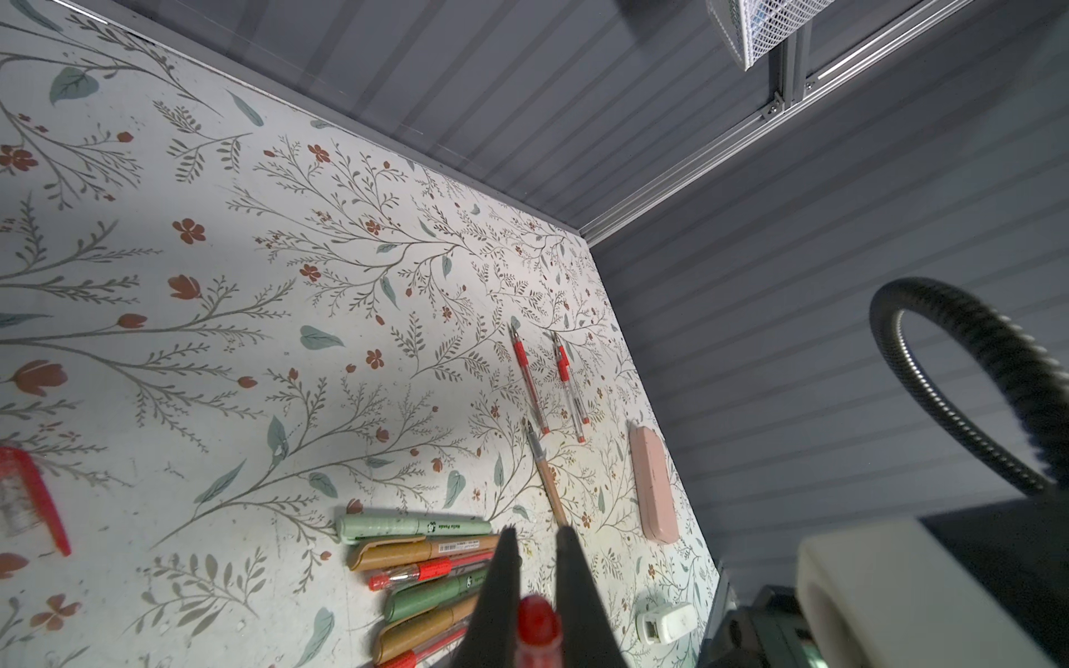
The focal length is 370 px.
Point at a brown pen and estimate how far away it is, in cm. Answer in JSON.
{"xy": [402, 550], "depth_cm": 26.1}
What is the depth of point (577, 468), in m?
0.491
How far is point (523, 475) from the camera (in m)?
0.405
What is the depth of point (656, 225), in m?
0.844
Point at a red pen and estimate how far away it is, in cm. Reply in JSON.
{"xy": [518, 344], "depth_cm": 48.0}
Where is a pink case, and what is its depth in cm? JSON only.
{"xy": [647, 448], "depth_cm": 62.0}
